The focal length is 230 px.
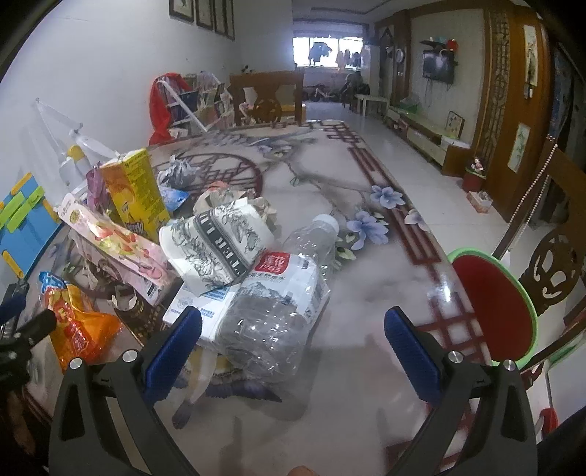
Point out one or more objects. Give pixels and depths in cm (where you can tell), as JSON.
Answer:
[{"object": "tissue pack", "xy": [198, 304]}, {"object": "yellow box", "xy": [136, 190], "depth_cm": 18.7}, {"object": "crushed clear bottle", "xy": [282, 300]}, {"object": "crumpled paper cup", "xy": [220, 245], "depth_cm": 16.5}]

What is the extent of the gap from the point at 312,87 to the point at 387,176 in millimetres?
5290

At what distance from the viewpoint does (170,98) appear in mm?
865

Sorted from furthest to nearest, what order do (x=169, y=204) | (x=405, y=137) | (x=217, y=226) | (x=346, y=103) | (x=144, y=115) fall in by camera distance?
(x=346, y=103) > (x=405, y=137) > (x=144, y=115) > (x=169, y=204) > (x=217, y=226)

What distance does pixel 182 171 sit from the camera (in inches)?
13.53

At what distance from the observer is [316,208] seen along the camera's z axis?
1.005 ft

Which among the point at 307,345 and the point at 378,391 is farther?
the point at 307,345

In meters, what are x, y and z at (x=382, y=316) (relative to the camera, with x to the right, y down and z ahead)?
(0.081, 0.063, 0.187)

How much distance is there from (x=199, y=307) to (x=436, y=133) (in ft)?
9.617

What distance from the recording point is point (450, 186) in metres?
1.831

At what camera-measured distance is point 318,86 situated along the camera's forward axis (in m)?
4.266

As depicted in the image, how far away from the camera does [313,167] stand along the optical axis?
15.76 inches

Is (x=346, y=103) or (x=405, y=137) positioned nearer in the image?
(x=405, y=137)

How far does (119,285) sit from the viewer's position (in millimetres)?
218

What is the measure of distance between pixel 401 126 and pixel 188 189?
3.452 meters

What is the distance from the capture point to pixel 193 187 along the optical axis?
1.248ft

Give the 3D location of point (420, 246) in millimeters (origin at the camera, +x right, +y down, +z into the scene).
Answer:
(155, 0, 245)

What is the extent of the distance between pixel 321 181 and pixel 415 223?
0.547 ft
